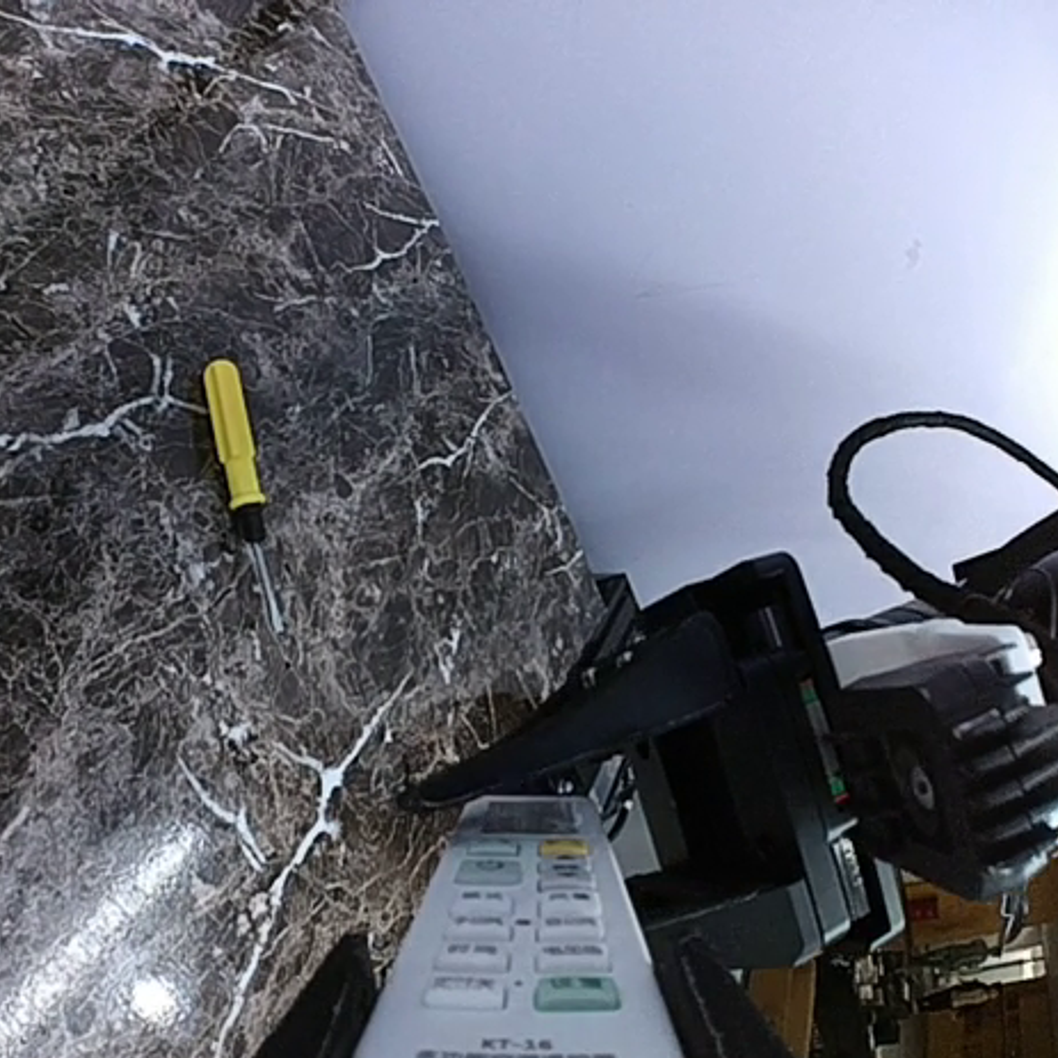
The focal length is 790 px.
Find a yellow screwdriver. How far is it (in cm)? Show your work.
Location: (225, 382)
Edges: (217, 359), (276, 634)
Span in pixels = √((276 - 217)² + (634 - 359)²) = 281 px
Physical span ≈ 14.9 cm
Distance = focal length × physical span / span in pixels = 790 × 14.9 / 281 = 41.9 cm
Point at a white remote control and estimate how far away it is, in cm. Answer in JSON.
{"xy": [517, 992], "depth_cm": 8.3}
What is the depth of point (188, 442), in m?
0.377
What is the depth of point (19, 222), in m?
0.304
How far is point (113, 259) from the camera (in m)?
0.353
